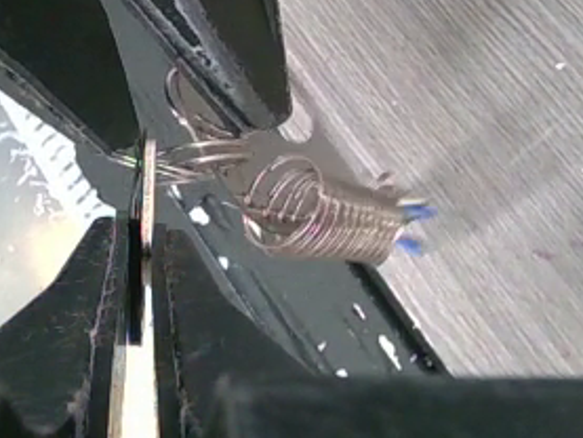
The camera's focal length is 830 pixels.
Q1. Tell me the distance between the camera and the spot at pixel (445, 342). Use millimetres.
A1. Depth: 424 millimeters.

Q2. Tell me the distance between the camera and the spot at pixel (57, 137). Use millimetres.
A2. Depth: 496 millimeters.

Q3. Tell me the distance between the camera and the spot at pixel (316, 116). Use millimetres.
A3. Depth: 440 millimeters.

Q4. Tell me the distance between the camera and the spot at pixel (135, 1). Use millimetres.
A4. Depth: 140 millimeters.

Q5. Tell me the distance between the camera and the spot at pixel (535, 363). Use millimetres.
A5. Depth: 411 millimeters.

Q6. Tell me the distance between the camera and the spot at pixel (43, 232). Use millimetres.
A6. Depth: 502 millimeters.

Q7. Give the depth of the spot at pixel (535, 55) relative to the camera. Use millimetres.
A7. Maybe 403 millimeters.

